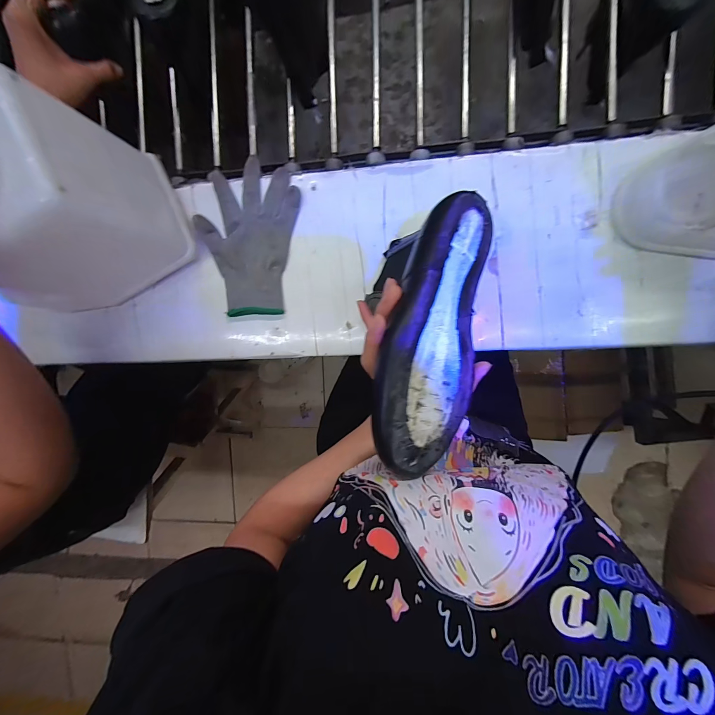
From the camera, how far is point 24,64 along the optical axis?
0.340m

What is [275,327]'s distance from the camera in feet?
1.328

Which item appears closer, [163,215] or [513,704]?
[513,704]

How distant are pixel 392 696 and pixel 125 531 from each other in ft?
2.420

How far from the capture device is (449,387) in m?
0.234

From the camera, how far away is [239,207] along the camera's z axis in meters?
0.396

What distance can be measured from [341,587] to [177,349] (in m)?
0.380

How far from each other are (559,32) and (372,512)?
0.578 m

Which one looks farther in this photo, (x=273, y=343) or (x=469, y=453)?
(x=273, y=343)

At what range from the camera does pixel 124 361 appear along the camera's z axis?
42.8 cm

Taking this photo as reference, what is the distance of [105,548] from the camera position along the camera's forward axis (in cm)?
142.0

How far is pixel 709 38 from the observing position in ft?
1.205

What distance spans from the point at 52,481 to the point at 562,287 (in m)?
0.654

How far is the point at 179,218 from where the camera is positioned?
0.386m

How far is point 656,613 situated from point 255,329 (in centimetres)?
41.5

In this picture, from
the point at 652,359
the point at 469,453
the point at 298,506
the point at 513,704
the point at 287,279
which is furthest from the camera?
the point at 652,359

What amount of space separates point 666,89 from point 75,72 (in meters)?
0.696

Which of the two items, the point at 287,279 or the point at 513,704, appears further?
the point at 287,279

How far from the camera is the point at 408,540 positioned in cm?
19.6

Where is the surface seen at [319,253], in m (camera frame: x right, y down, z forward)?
(-0.049, -0.132, 0.393)

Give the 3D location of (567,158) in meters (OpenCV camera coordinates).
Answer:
(0.238, -0.225, 0.350)

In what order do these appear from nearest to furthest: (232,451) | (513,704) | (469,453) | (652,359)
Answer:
(513,704)
(469,453)
(652,359)
(232,451)

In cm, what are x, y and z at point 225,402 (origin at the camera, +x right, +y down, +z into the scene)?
(-44.9, 15.4, 105.6)
